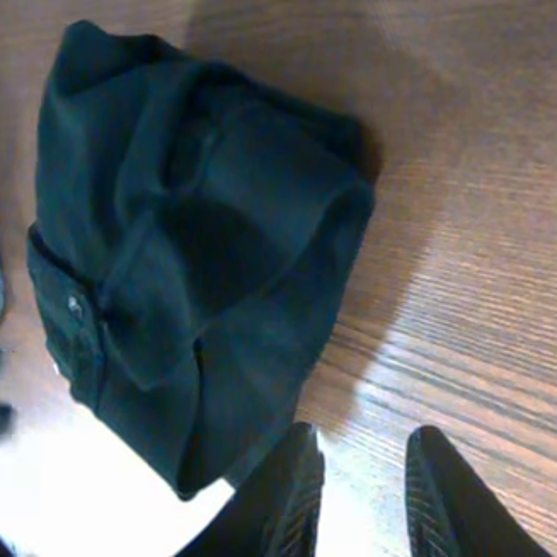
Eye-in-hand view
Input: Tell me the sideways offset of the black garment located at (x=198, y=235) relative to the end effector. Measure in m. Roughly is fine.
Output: Approximately 0.07 m left.
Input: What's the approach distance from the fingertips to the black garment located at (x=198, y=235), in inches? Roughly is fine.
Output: Around 6 in forward.
